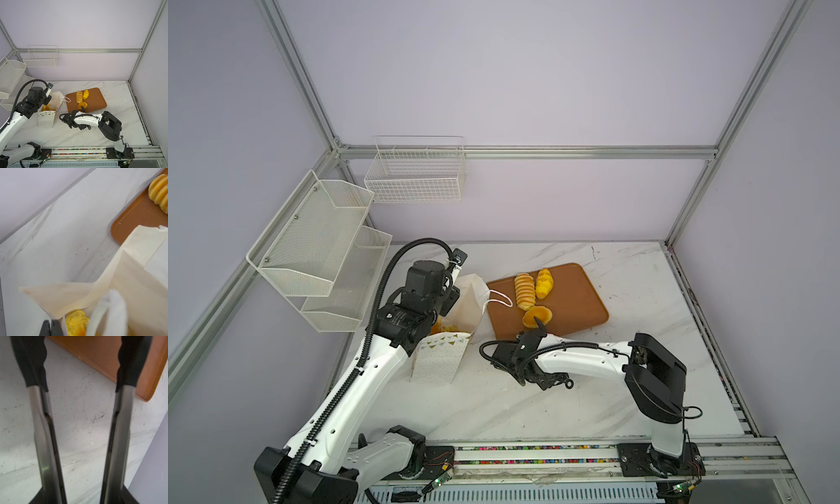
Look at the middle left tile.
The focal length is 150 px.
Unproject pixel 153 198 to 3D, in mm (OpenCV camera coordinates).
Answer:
(153, -116, 373)

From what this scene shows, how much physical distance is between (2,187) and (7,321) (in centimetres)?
40.0

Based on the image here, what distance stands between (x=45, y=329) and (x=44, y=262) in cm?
38.9

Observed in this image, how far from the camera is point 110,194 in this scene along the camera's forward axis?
1.461 feet

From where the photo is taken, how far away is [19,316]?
1.396ft

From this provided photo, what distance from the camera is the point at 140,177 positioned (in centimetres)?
42.9

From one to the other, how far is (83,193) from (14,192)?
23.3 centimetres

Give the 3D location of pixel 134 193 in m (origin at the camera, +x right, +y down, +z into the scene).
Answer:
(0.127, -0.146, 0.421)

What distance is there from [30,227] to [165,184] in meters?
0.415

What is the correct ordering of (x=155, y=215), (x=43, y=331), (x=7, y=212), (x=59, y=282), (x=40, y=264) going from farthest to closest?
(x=7, y=212) → (x=40, y=264) → (x=59, y=282) → (x=155, y=215) → (x=43, y=331)

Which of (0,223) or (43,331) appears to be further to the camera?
(0,223)

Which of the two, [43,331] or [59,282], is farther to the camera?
[59,282]

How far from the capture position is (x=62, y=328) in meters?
0.134

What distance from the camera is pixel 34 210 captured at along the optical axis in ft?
1.788

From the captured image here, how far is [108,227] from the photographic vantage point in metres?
0.416

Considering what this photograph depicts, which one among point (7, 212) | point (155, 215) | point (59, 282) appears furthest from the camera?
point (7, 212)

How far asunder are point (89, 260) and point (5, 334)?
336mm

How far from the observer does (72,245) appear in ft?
1.432

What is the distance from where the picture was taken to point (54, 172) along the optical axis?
0.467 metres

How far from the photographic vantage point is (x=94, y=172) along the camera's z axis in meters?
0.491

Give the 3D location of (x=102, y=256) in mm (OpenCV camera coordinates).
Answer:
(42, 10, 398)

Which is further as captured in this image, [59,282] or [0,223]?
[0,223]

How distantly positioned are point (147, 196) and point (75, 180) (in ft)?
0.812
